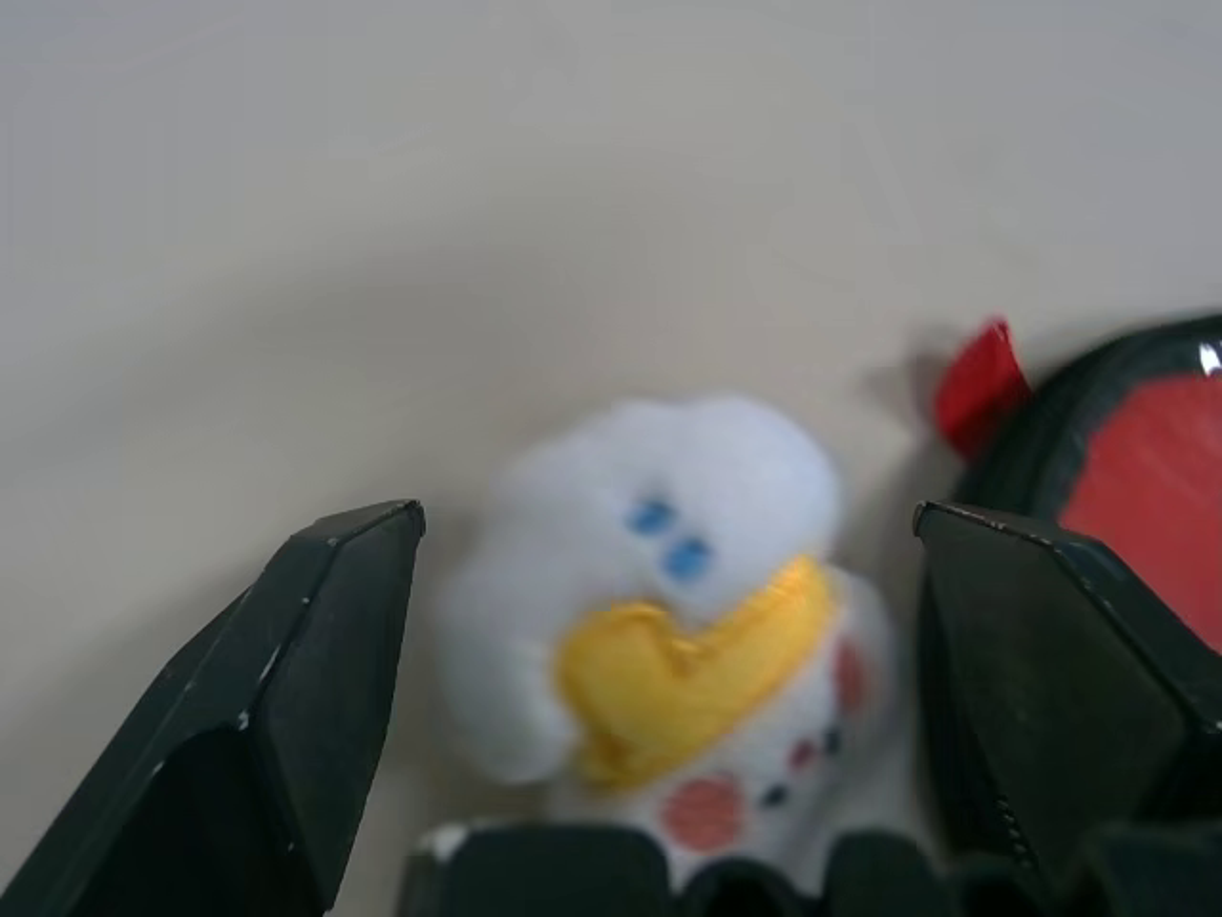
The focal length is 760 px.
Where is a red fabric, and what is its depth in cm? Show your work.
Pixel: (982, 390)
Endpoints: (941, 432), (1013, 354)
Size in pixels = √((1013 − 941)² + (432 − 354)²) = 106 px
True size ≈ 2.1 cm
Depth = focal length × true size / size in pixels = 760 × 2.1 / 106 = 15.1 cm
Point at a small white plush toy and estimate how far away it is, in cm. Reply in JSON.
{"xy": [655, 650], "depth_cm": 9.8}
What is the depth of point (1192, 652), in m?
0.064
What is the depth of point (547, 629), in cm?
9.8
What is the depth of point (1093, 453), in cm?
14.0
